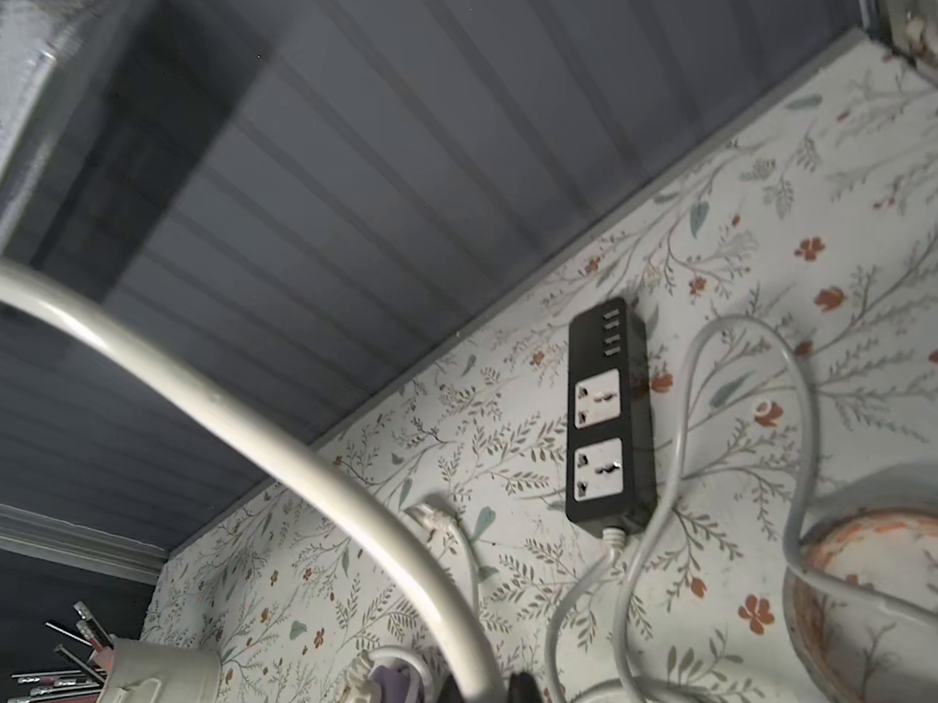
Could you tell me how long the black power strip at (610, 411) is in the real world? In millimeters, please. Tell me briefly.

Judging from the image, the black power strip at (610, 411) is about 158 mm long.

